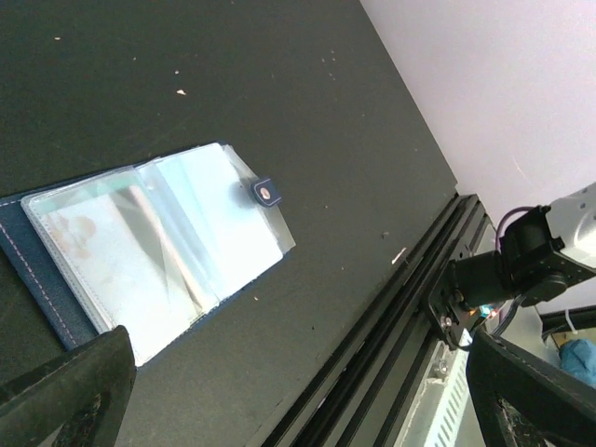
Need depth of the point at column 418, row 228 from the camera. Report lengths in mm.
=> 482 millimetres
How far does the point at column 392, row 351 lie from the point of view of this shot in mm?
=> 343 millimetres
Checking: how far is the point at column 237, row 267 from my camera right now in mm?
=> 238 millimetres
